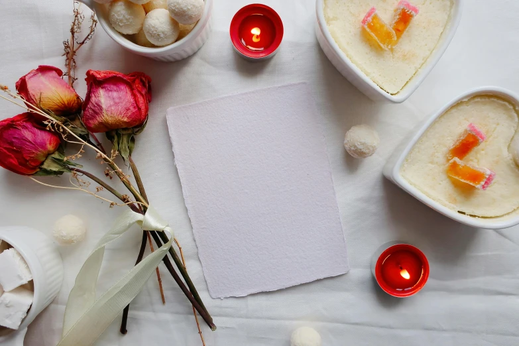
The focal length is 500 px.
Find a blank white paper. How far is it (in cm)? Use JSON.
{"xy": [258, 191], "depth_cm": 37.6}
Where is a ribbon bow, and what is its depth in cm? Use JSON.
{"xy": [116, 296], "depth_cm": 33.9}
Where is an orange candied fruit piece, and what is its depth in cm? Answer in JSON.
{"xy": [470, 173], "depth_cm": 33.3}
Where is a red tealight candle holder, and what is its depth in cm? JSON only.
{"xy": [256, 32], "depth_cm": 36.4}
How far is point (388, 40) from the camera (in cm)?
33.7
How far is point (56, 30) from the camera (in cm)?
37.5
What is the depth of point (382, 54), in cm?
34.3
